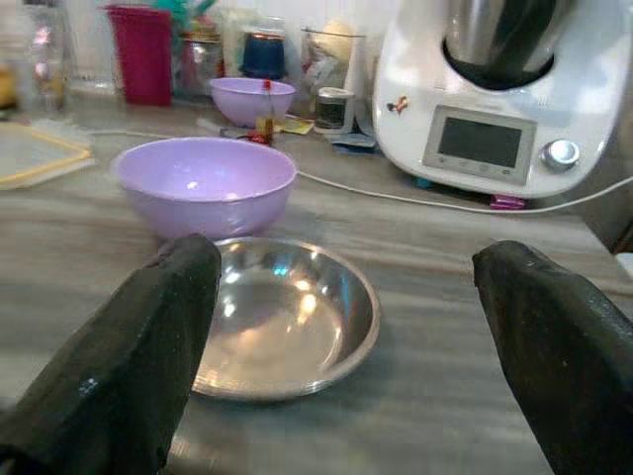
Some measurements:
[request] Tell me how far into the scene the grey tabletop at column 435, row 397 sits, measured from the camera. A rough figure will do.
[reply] The depth is 0.21 m.
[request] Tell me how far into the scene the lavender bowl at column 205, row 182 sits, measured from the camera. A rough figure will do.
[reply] The depth is 0.36 m.
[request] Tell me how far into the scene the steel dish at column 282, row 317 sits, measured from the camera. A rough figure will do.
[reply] The depth is 0.25 m.
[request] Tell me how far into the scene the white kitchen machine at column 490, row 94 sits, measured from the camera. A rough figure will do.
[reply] The depth is 0.49 m.
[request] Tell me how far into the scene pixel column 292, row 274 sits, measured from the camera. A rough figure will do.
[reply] The depth is 0.27 m.
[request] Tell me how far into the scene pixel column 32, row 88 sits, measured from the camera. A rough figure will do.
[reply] The depth is 0.51 m.
